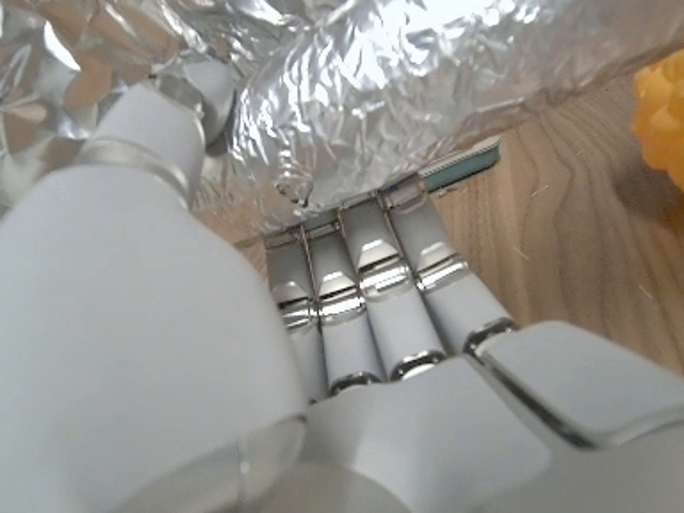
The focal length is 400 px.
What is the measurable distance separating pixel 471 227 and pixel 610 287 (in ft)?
0.31

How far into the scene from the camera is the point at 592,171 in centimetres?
26.8

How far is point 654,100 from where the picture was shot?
0.614ft

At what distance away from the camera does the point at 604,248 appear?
0.690 ft

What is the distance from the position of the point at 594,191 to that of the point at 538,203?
28 mm

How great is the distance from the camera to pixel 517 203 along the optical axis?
271mm

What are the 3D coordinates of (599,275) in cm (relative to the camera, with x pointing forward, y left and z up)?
(19.7, -11.8, -0.9)

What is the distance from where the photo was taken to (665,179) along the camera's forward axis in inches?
9.26

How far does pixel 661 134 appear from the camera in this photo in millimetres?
186

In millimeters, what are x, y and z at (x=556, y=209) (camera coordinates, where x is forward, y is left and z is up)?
(250, -125, 24)

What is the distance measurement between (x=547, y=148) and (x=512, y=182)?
0.143ft

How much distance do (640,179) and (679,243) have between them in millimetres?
61

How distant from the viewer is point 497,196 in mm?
287

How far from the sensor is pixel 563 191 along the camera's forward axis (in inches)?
10.33

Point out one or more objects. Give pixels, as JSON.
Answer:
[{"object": "crinkled foil roll", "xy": [456, 45]}]
